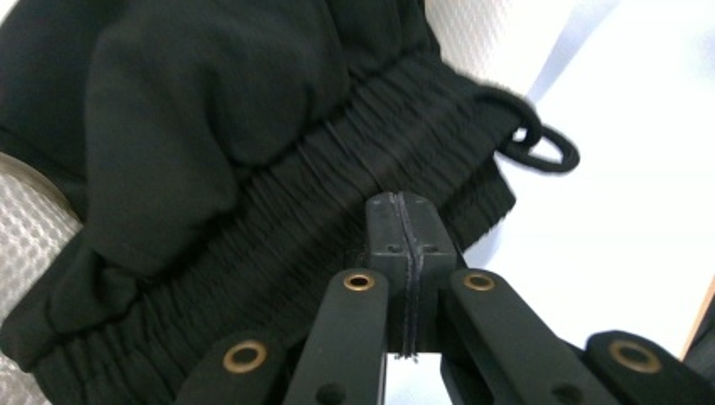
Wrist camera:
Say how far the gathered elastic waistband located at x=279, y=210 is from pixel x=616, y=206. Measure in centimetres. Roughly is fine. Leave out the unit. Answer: 19
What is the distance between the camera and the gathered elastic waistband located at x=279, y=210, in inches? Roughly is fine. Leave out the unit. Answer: 4
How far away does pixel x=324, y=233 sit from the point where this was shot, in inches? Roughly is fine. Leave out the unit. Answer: 4
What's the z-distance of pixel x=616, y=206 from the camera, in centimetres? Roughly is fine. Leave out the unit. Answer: 20
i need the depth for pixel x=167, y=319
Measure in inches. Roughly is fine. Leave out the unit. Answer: 4
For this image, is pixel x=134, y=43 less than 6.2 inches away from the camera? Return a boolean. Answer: True
